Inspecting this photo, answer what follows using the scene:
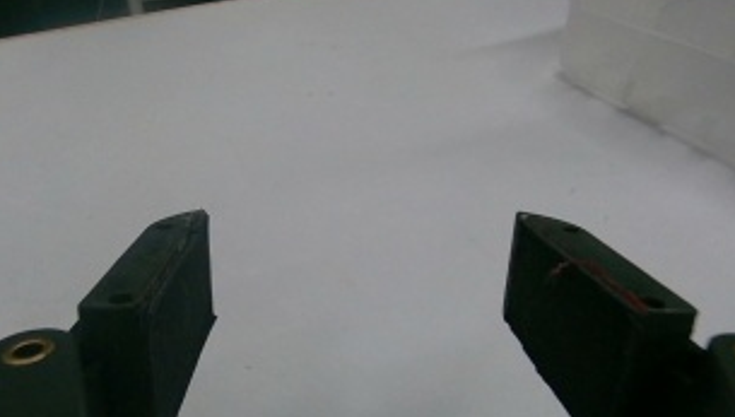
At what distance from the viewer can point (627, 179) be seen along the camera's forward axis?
0.289m

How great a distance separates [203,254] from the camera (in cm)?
9.1

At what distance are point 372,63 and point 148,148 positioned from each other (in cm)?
16.9

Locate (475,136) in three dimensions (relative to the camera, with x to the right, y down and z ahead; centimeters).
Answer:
(6.1, -4.1, 31.0)

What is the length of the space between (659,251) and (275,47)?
27.8 cm

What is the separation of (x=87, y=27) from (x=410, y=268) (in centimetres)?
33.8

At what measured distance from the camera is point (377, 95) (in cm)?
34.0

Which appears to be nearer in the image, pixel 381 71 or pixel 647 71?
pixel 647 71

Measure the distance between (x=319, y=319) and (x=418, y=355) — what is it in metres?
0.040

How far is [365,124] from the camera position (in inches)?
12.33

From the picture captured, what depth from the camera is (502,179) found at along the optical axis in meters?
0.282

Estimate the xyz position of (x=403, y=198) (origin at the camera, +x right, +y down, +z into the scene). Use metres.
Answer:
(0.017, -0.005, 0.263)

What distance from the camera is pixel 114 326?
65 millimetres

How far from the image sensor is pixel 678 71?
0.305 m

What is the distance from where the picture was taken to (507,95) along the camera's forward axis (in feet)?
1.147

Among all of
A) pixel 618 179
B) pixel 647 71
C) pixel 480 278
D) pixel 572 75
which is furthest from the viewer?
pixel 572 75

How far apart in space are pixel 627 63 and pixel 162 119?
27.8cm

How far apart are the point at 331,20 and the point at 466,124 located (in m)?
0.174

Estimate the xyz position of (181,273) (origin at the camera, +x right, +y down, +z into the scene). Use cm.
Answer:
(-2.9, 1.0, 7.9)

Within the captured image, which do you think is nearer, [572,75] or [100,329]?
[100,329]

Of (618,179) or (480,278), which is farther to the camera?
(618,179)

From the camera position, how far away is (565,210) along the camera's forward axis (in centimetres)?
26.6

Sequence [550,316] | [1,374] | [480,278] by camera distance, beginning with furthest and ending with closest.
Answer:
[480,278]
[550,316]
[1,374]
